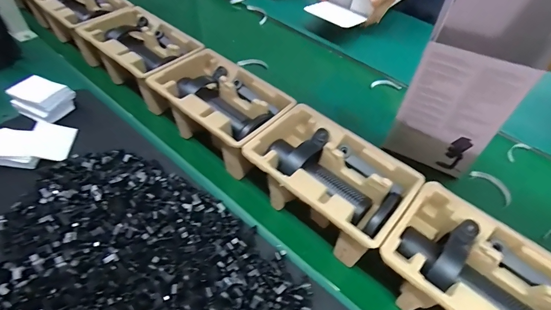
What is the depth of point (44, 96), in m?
0.57
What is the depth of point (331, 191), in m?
0.44
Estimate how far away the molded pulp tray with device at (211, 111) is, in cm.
58.2
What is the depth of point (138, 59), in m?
0.62
